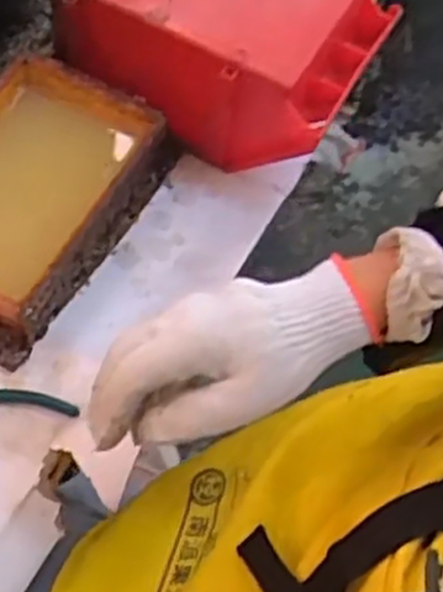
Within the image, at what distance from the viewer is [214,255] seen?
0.632m

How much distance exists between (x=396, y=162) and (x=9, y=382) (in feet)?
4.498

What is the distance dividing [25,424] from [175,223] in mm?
195

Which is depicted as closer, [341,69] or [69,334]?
[69,334]

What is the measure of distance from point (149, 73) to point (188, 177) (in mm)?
96

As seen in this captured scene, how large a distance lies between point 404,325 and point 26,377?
0.873 ft

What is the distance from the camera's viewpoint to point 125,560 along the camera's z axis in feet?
1.975

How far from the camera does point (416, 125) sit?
186.9 centimetres

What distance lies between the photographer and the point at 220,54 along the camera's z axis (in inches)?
22.58

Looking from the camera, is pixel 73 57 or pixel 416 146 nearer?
pixel 73 57

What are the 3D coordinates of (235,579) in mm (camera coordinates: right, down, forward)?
(7, 179, 539)

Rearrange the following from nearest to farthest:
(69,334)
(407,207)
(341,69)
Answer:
(69,334), (341,69), (407,207)

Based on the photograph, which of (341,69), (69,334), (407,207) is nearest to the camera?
(69,334)

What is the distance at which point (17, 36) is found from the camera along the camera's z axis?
725mm

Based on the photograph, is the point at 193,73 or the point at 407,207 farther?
the point at 407,207

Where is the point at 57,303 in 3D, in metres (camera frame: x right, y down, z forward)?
(-0.120, 0.005, 0.590)

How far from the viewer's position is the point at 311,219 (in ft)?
5.561

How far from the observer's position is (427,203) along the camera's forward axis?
1.798 meters

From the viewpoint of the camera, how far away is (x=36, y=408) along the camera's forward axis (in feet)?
1.846

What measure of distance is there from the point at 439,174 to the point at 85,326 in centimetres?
138.6

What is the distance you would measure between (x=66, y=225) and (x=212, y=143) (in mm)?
286

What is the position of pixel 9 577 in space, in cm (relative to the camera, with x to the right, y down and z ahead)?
(-14.0, 18.4, 53.7)

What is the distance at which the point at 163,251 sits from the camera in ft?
2.072
